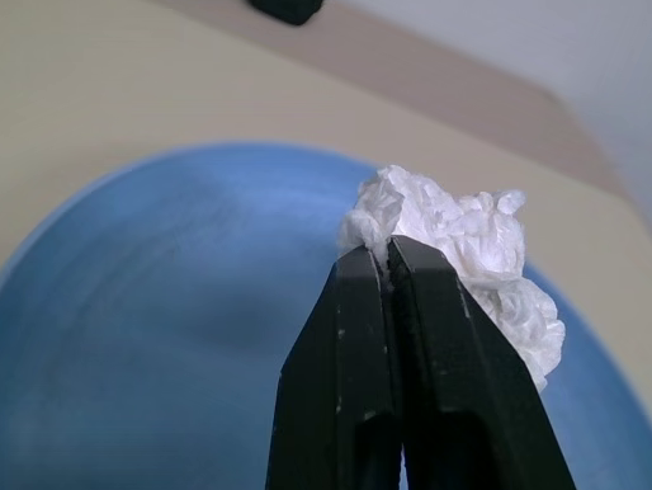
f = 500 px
sensor-to-crumpled white paper wad at [468, 239] distance ... 11.6 centimeters
sensor-to-spot at [606, 368] distance ... 19.8 centimeters
sensor-to-spot at [483, 151] distance ... 37.1 centimeters
sensor-to-spot at [254, 212] distance ... 19.0 centimeters
sensor-to-spot at [335, 323] distance ... 6.9 centimeters
